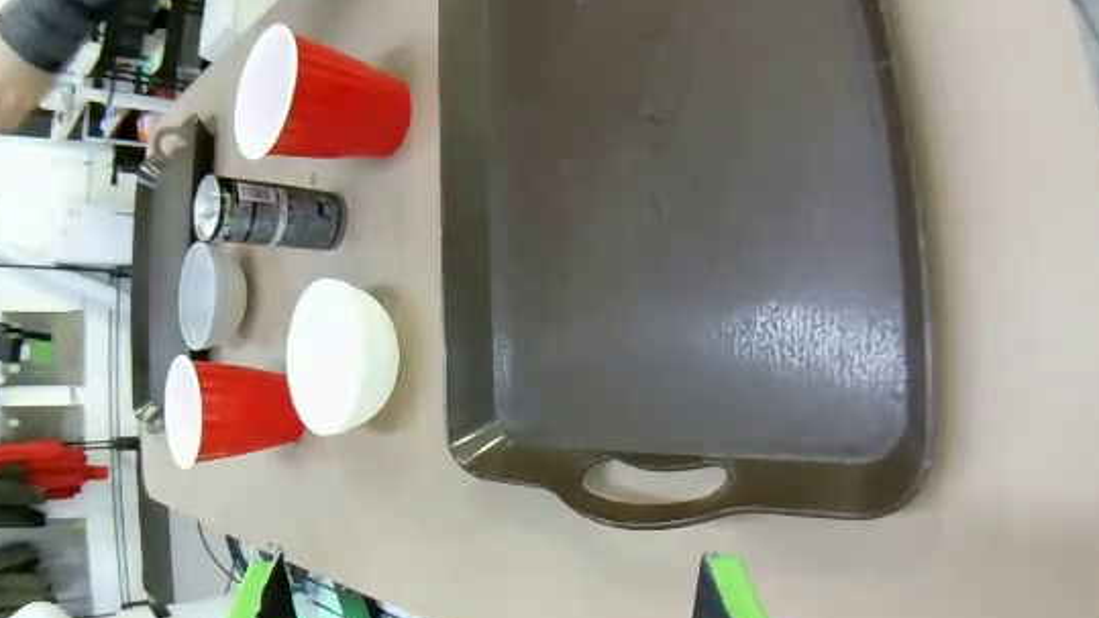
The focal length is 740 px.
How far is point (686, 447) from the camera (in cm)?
35.0
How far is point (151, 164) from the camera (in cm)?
98.8
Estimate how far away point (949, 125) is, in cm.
24.8
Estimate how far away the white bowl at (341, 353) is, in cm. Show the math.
Real size ≈ 10.5 cm
Edge pixels: (342, 282), (342, 433)
Size in the image = 433 − 282 = 151 px
Depth = focal length × real size / size in the image = 740 × 10.5 / 151 = 51.5 cm
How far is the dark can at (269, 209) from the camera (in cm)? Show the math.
Real size ≈ 4.7 cm
Edge pixels: (267, 244), (272, 185)
Size in the image = √((272 − 267)² + (244 − 185)²) = 59 px
Depth = focal length × real size / size in the image = 740 × 4.7 / 59 = 58.9 cm
